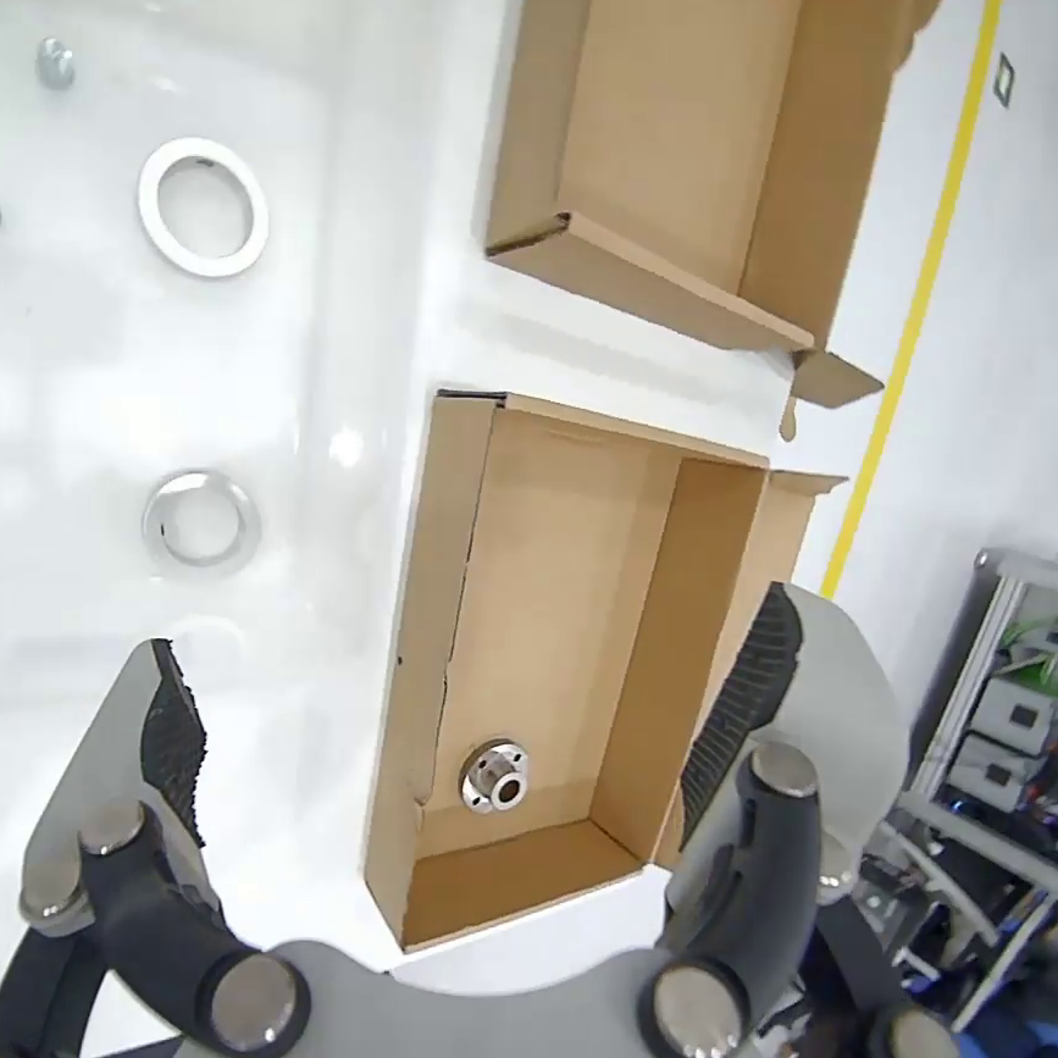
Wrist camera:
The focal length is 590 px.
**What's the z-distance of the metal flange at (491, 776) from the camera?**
The depth is 16.0 inches.

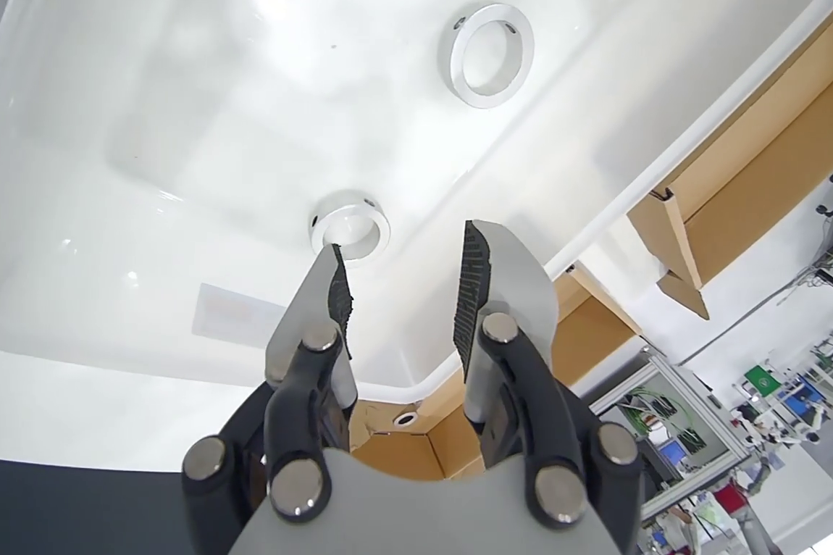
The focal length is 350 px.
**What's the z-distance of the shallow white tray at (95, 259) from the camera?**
The depth is 7.3 inches.

